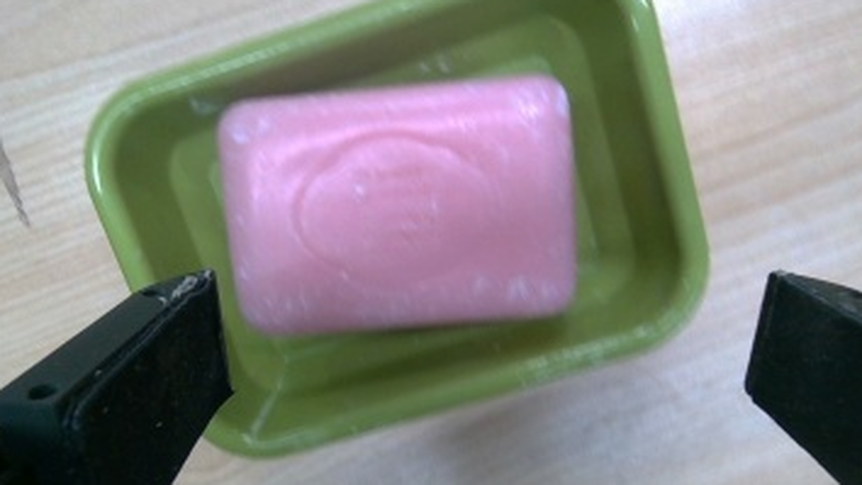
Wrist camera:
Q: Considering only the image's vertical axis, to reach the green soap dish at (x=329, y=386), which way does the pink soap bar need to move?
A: Down
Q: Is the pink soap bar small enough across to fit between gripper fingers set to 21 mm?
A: No
